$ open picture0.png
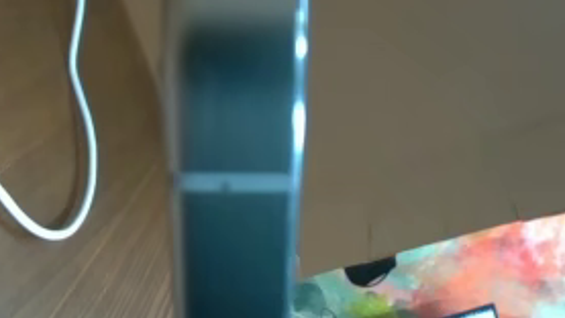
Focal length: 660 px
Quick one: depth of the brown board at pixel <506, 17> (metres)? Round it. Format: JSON {"value_m": 0.87}
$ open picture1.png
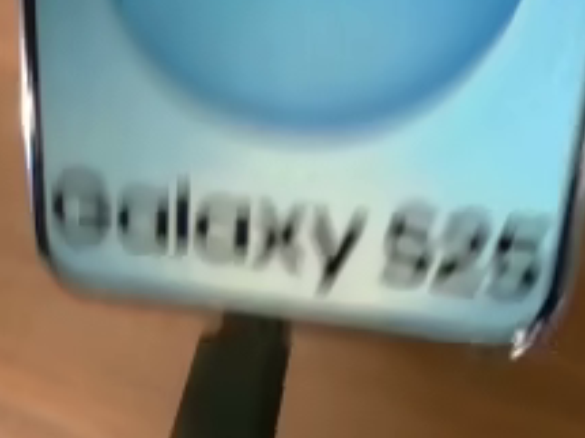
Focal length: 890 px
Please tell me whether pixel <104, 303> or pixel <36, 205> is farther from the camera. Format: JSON {"value": "pixel <104, 303>"}
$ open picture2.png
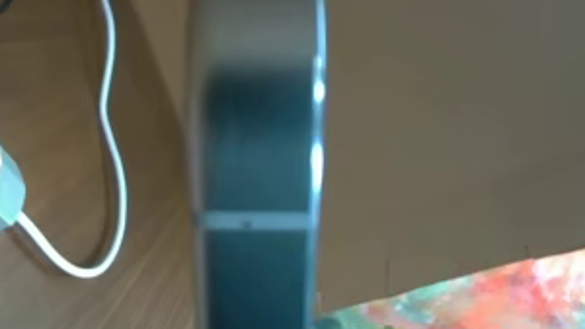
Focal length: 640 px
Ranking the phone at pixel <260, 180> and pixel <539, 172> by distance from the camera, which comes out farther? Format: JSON {"value": "pixel <539, 172>"}
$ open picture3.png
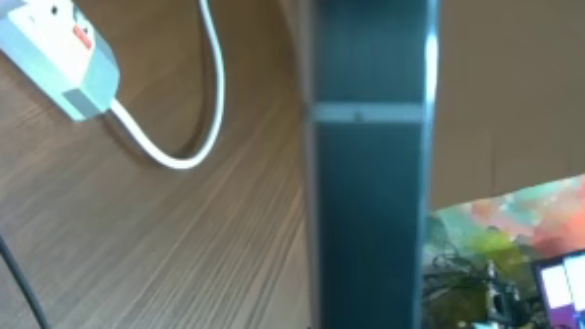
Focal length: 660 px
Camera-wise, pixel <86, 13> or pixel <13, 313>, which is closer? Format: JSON {"value": "pixel <13, 313>"}
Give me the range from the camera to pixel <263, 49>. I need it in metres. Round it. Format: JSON {"value_m": 0.83}
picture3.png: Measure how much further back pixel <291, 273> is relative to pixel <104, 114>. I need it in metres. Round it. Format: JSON {"value_m": 0.25}
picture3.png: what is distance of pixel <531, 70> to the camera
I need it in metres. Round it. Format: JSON {"value_m": 0.88}
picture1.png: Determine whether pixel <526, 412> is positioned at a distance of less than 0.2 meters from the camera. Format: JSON {"value": false}
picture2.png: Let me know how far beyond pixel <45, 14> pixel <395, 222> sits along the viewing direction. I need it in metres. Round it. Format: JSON {"value_m": 0.31}
